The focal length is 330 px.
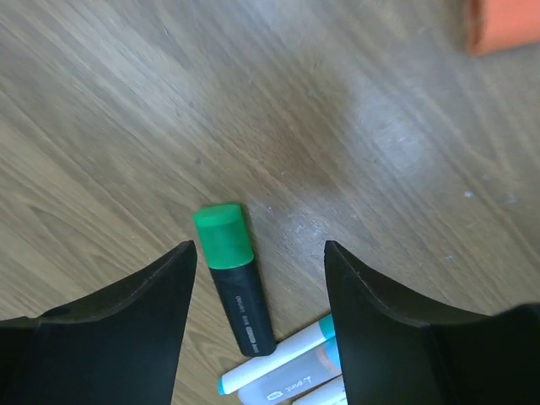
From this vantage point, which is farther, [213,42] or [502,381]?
[213,42]

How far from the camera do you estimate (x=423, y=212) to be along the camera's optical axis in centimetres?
17.5

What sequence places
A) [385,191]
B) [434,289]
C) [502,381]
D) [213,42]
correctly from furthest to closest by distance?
[434,289]
[385,191]
[213,42]
[502,381]

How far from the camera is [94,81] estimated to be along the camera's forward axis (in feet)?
0.536

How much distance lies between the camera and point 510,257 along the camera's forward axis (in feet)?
0.592

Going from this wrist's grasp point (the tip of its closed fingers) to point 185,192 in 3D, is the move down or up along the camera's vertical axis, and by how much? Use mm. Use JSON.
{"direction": "up", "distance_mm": 26}

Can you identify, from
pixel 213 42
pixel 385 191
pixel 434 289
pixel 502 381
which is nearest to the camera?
pixel 502 381

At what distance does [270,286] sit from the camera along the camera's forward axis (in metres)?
0.203

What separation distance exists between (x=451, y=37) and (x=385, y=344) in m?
0.137

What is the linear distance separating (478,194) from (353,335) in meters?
0.120

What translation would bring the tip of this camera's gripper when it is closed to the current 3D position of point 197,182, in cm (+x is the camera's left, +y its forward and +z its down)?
(3.5, 3.1, -3.1)

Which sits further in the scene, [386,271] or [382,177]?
[386,271]

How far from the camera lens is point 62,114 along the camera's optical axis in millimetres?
172

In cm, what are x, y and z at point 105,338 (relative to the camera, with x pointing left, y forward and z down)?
(3.5, 6.8, 2.8)

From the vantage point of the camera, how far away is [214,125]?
16.7cm

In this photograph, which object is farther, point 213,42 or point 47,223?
point 47,223

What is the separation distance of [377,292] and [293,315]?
0.135m

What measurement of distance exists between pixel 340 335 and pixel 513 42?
0.414 feet

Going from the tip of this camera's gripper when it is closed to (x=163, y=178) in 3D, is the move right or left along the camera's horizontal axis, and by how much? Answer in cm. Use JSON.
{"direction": "left", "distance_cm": 5.4}

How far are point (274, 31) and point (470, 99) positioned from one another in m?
0.095

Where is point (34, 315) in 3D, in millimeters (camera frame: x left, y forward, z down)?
(170, 233, 79)

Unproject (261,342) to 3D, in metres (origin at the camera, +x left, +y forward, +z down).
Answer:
(0.007, 0.207, 0.087)

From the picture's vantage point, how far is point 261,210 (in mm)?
183

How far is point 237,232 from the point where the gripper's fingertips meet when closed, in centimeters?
2.9

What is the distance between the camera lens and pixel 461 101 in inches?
5.96

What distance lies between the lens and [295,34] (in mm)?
147
